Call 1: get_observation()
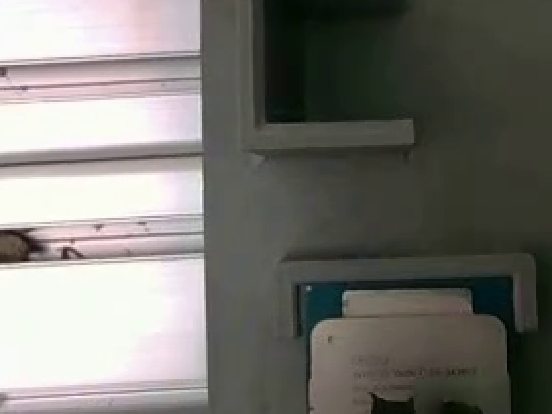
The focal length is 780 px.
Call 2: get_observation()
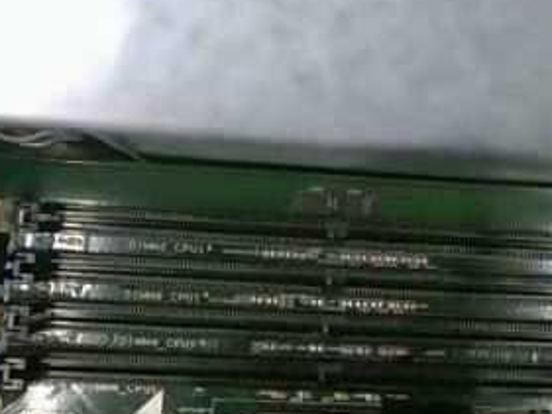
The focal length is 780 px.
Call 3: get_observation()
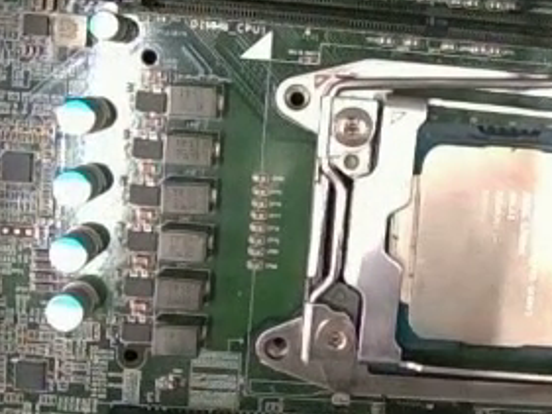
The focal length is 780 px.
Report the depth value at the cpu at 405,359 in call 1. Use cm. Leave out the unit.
17.0
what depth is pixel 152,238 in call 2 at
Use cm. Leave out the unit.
17.6
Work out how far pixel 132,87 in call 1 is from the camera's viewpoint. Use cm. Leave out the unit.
19.7
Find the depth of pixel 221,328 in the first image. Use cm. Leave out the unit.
18.9
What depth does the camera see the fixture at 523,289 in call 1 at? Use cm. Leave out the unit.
16.9
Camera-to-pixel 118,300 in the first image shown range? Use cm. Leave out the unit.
19.8
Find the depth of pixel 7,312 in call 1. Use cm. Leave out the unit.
20.2
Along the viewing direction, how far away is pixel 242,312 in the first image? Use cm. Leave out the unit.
18.8
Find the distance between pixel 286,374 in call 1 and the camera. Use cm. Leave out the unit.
18.6
